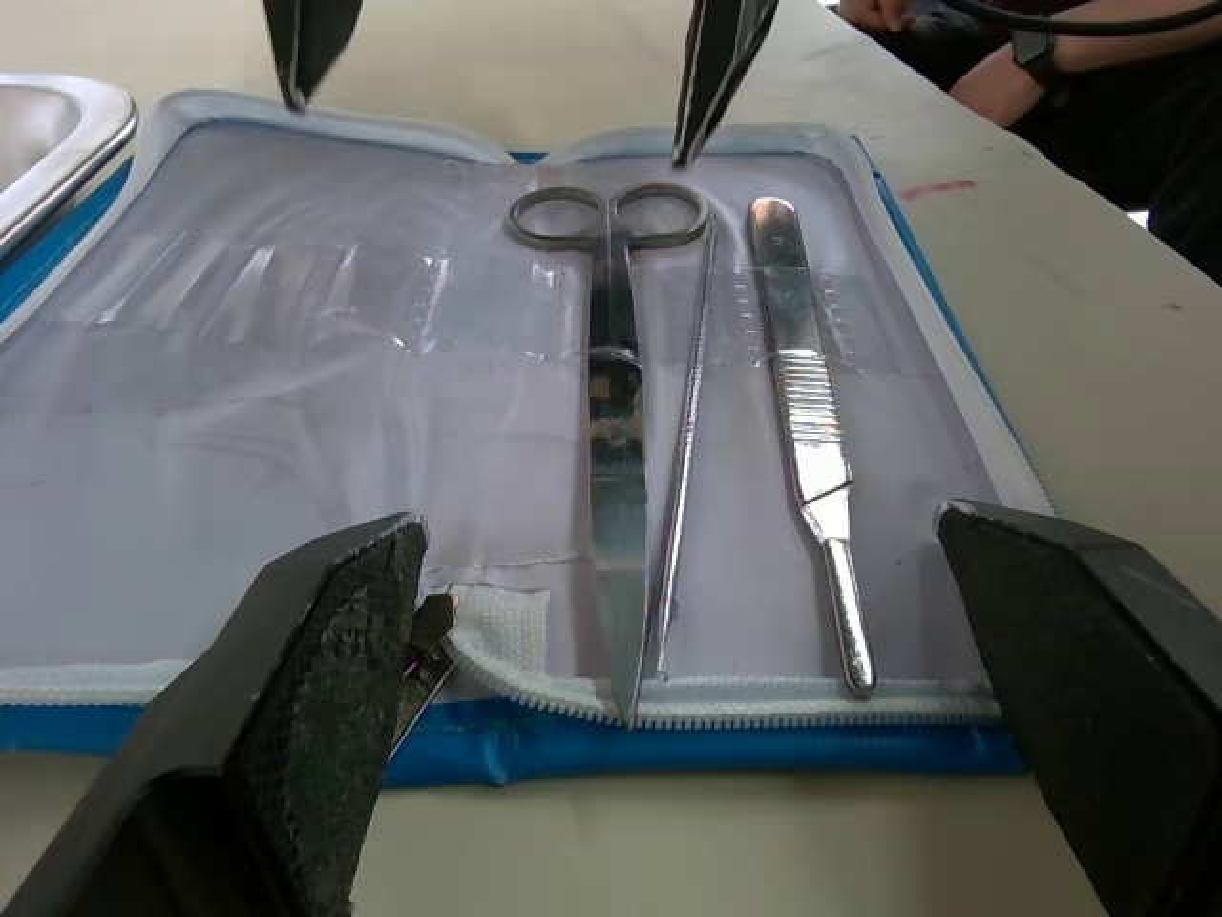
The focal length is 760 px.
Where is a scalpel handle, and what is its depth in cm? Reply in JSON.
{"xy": [802, 423], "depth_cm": 12.8}
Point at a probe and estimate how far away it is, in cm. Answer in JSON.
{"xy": [678, 461], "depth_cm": 12.3}
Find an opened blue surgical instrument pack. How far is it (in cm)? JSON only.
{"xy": [346, 402], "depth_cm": 13.3}
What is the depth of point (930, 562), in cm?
10.7
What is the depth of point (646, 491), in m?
0.117
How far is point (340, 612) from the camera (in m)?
0.071
